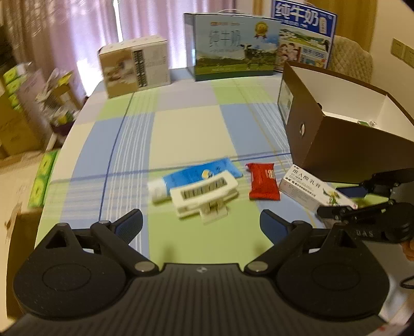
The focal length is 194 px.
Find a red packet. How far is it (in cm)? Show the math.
Pixel: (264, 185)
Edge pixels: (250, 183), (276, 180)
Size in pixels = sqrt((276 - 250)**2 + (183 - 180)**2) = 26 px
Real size ~ 3.7 cm
Depth = focal length * real size / size in pixels = 194 * 3.7 / 26 = 27.6 cm
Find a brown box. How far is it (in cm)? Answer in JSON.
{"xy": [336, 144], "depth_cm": 21.9}
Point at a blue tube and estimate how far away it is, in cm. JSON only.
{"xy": [191, 181], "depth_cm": 26.6}
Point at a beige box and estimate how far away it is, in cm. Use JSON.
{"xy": [134, 64], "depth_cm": 42.7}
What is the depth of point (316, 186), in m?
0.24
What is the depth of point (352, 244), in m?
0.06
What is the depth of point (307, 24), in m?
0.43
